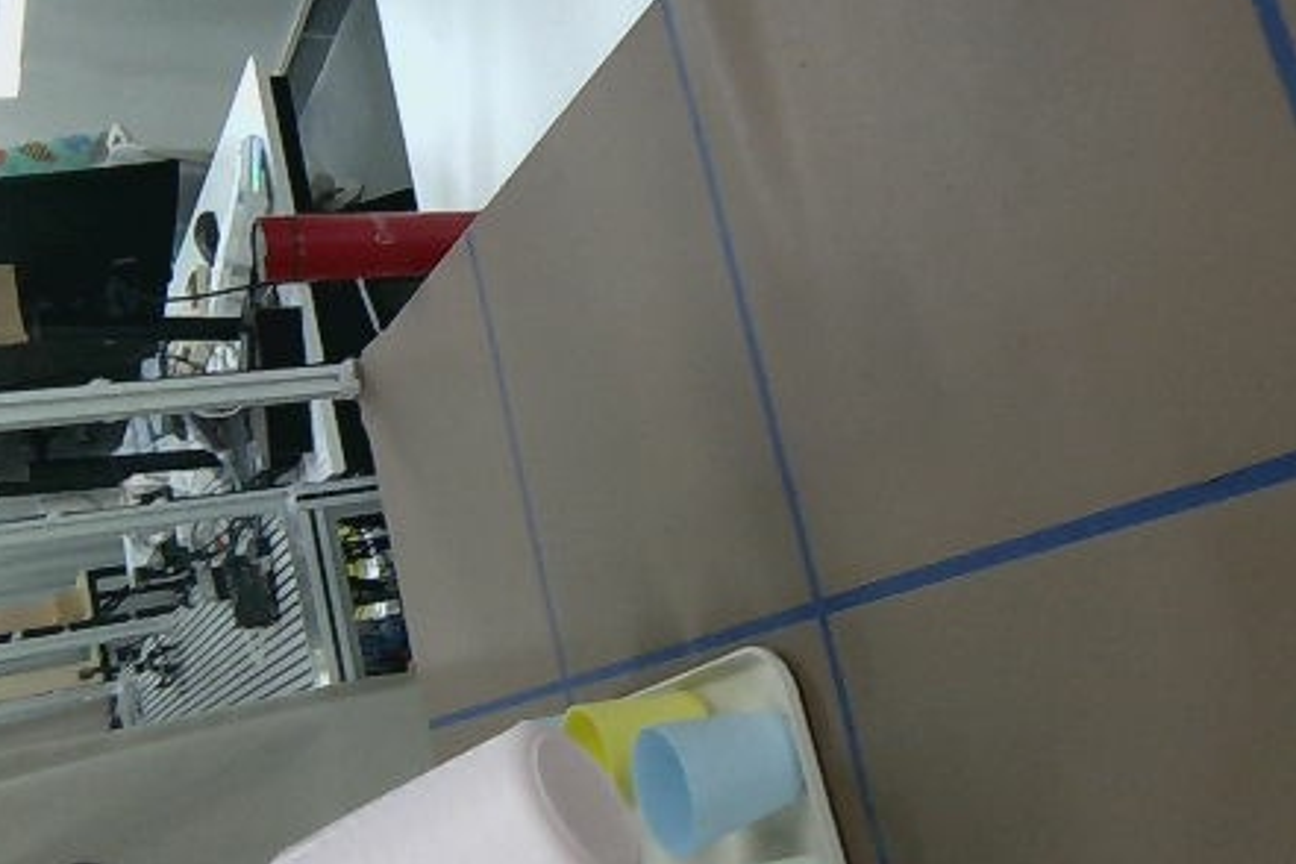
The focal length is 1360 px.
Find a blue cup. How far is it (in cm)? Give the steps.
Pixel: (715, 777)
Edges: (701, 722), (732, 829)
Apparent size = √((732 - 701)² + (829 - 722)²) = 111 px
Real size ≈ 6.2 cm
Distance = focal length · real size / apparent size = 1360 · 6.2 / 111 = 76.0 cm
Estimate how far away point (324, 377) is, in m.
1.450
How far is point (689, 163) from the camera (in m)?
0.853
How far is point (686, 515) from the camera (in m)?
0.905
